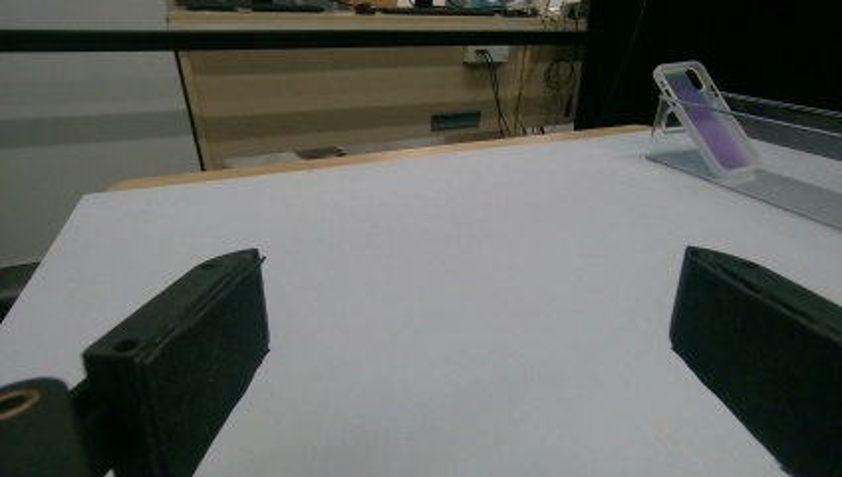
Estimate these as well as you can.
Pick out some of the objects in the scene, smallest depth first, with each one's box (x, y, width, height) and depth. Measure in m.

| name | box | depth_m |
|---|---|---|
| clear acrylic tray | [647, 91, 195, 140] | 0.379 |
| purple phone case | [653, 62, 106, 113] | 0.444 |

